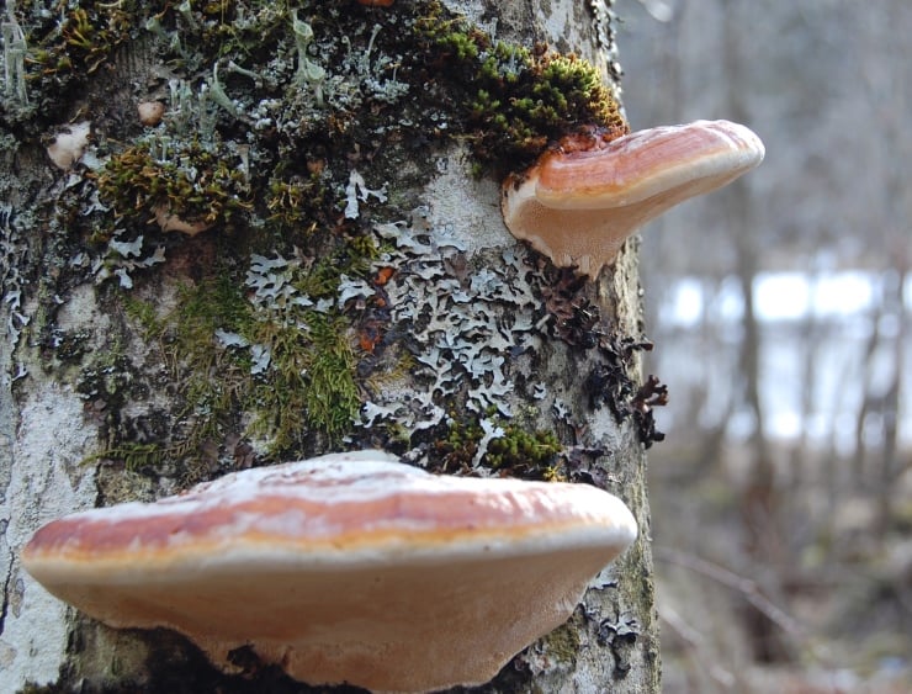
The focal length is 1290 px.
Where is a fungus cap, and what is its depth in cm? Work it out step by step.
Pixel: (620, 187)
Endpoints: (507, 227), (756, 136)
Span in pixels = √((756 - 507)² + (227 - 136)²) = 265 px
Physical span ≈ 9.0 cm
Distance = focal length · physical span / span in pixels = 1290 · 9.0 / 265 = 43.8 cm
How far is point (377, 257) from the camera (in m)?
0.44
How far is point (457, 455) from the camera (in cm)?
42.6
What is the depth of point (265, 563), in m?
0.33
